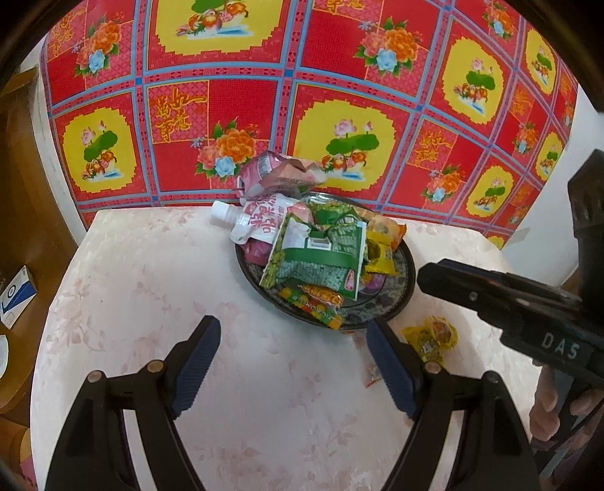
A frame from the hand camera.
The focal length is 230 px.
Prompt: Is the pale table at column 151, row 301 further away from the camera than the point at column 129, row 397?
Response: yes

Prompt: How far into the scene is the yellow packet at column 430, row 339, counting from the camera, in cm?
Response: 15.4 centimetres from the camera.

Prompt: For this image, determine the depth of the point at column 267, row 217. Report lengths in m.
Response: I'd estimate 0.189 metres.

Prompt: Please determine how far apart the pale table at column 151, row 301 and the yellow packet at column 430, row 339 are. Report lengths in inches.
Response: Somewhere around 9.0 inches.

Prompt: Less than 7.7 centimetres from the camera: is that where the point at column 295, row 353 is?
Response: no

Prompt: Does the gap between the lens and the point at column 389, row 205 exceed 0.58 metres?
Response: no

